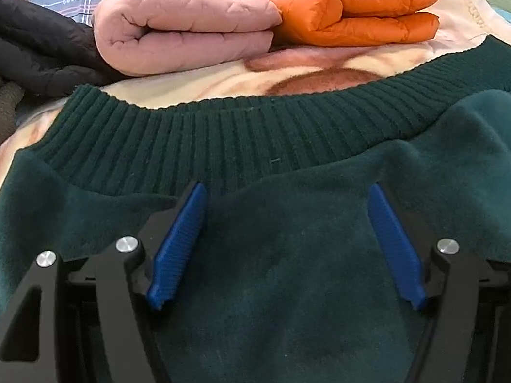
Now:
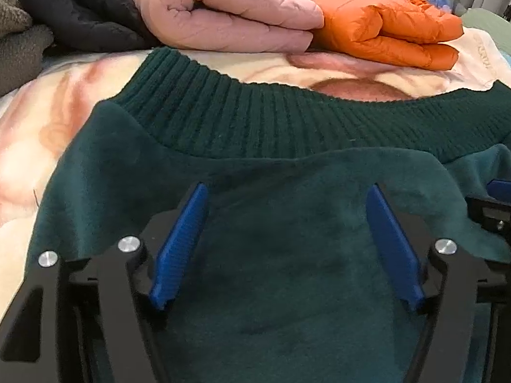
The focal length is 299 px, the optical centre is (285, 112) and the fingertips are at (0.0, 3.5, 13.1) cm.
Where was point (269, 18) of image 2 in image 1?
[220, 26]
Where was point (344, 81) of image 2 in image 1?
[307, 76]
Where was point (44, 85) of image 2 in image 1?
[19, 139]
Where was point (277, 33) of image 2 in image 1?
[233, 39]
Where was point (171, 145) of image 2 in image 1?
[87, 188]
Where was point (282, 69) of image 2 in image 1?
[237, 77]
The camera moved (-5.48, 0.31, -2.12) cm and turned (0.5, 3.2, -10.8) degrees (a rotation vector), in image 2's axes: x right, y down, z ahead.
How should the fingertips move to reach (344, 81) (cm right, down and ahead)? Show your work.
Match in image 1: (307, 76)
Lens distortion: small
Corrected for the turn = (307, 76) rotated by (-0.5, -3.2, 10.8) degrees = (296, 82)
Shift in x = 296 - 344 = -48 px
Pixels from centre = 296 - 285 = 11 px
Depth = (focal length * move right - pixels from centre * move ahead) / shift = (299 * (-5.48) - 11 * (-2.12)) / (-48) = (-1638.52 - (-23.32)) / (-48) = -1615.2 / (-48) = 33.6 cm
Right of the camera: about 6.8 cm
Down from the camera: about -3.6 cm
Offset = (right, down, depth) - fingertips = (6.8, -3.6, 33.6) - (0.0, 3.5, 13.1) = (6.8, -7.1, 20.5) cm
Between the fingers? no
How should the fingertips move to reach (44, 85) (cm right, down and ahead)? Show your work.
Match in image 1: (19, 139)
Lens distortion: too large to triangulate
Estimated depth: about 22.5 cm
Right of the camera: about -24.1 cm
Down from the camera: about -2.7 cm
Offset = (right, down, depth) - fingertips = (-24.1, -2.7, 22.5) - (0.0, 3.5, 13.1) = (-24.1, -6.2, 9.4) cm
Between the fingers? no
